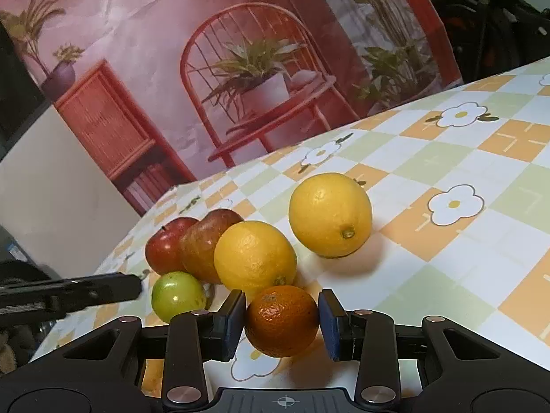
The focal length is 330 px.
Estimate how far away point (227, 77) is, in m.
0.88
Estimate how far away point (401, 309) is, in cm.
16.7
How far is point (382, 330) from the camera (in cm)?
8.8
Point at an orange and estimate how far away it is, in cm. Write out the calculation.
Location: (283, 315)
Opposite edges: (281, 285), (281, 357)
Apparent size = 357 - 285 = 72 px
True size ≈ 3.2 cm
Depth = focal length * true size / apparent size = 330 * 3.2 / 72 = 14.7 cm
